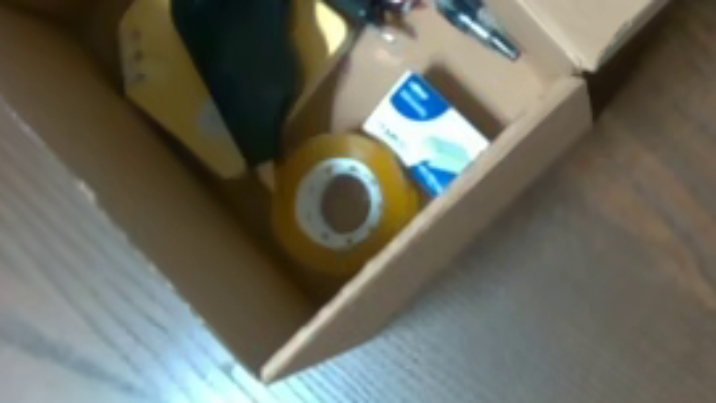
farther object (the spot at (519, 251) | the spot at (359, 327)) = the spot at (519, 251)
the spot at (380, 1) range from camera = 34.4cm
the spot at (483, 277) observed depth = 34.4cm
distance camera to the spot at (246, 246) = 35.4cm
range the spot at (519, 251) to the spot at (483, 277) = 1.9cm
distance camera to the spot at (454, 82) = 34.7cm
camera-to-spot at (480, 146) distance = 32.6cm
